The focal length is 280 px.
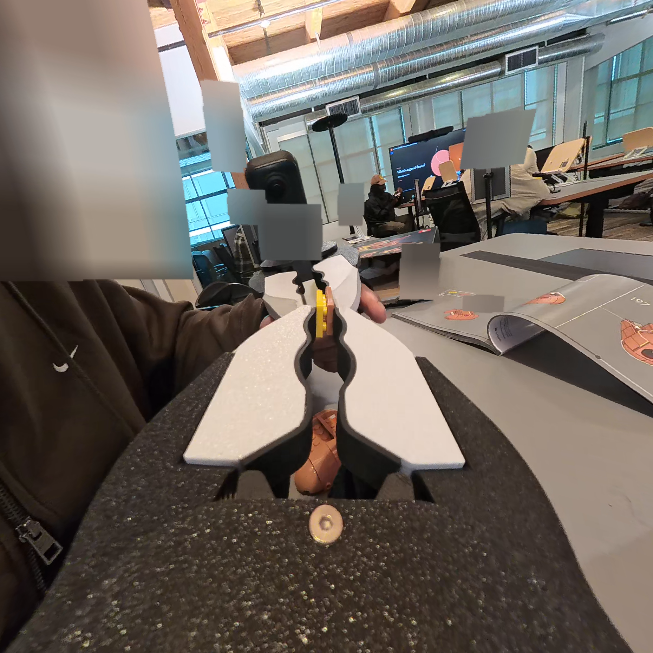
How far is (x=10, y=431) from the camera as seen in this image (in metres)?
0.188

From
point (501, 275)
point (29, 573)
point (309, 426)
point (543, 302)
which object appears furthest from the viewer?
point (501, 275)

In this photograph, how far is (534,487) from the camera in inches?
2.36

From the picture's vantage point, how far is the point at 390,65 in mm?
4394

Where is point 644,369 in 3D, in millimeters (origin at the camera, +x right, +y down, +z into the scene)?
(231, 31, 205)

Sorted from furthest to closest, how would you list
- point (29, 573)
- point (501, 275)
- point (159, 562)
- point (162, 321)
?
point (501, 275)
point (162, 321)
point (29, 573)
point (159, 562)

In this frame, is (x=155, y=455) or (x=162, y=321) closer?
(x=155, y=455)

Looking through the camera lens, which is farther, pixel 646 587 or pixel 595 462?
pixel 595 462

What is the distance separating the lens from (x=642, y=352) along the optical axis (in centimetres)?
21.4

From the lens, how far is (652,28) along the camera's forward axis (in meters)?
4.571

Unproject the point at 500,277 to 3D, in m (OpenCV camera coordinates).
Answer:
(0.306, -0.085, 0.496)

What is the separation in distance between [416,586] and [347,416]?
0.119 ft

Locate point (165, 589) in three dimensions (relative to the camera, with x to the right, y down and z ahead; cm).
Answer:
(-2.4, 3.9, 4.2)

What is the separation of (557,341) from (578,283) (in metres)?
0.061

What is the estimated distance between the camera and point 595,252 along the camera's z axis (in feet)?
1.626

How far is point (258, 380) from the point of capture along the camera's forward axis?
3.33 inches

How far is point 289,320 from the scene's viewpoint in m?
0.113

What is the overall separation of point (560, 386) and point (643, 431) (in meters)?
0.057

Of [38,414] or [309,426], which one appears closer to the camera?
[309,426]

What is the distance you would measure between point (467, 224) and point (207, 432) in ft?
8.340

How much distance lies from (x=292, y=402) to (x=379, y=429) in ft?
0.080

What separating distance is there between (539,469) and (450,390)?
155 mm

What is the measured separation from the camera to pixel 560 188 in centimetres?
224.2
